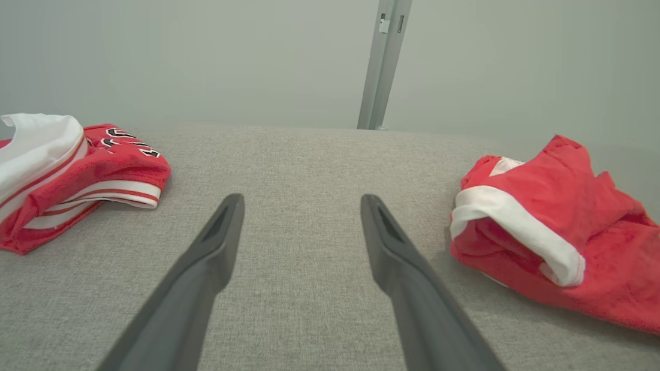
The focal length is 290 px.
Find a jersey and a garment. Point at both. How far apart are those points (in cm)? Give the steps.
Jersey: pixel (53, 174), depth ≈ 20.7 cm
Garment: pixel (563, 233), depth ≈ 17.3 cm
Difference across the image ≈ 34.0 cm
Depth difference = 20.7 − 17.3 = 3.4 cm
Total distance = √(difference across the image² + depth difference²) = √(34.0² + 3.4²) = 34.2 cm
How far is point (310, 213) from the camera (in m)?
0.251
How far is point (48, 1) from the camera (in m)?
0.522
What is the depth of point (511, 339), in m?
0.178
